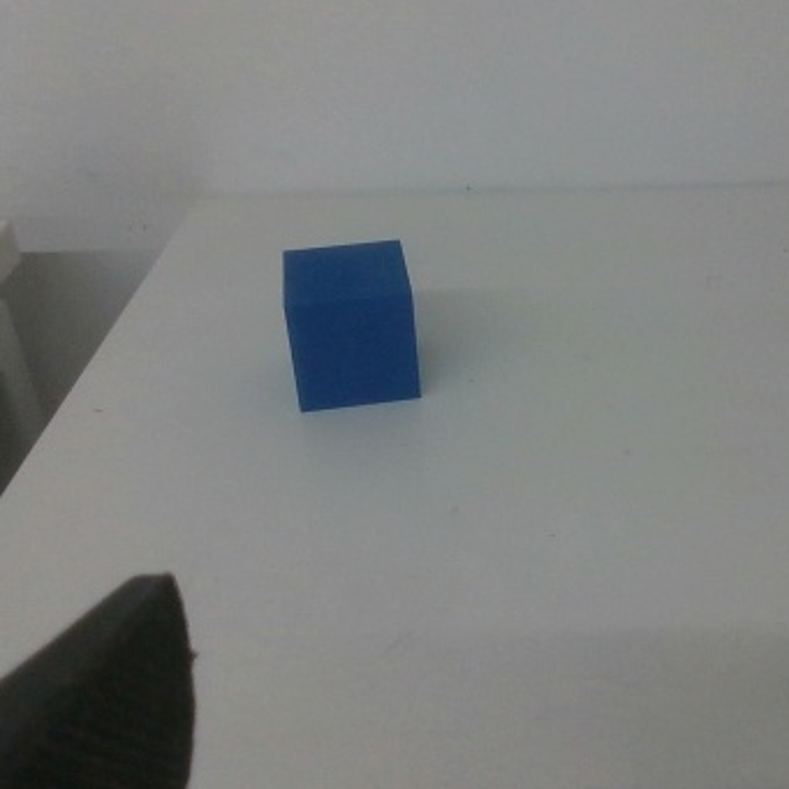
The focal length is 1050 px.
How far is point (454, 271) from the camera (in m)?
0.56
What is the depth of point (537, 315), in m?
0.52
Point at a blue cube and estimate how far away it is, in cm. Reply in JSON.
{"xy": [350, 299], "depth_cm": 42.0}
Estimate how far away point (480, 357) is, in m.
0.48
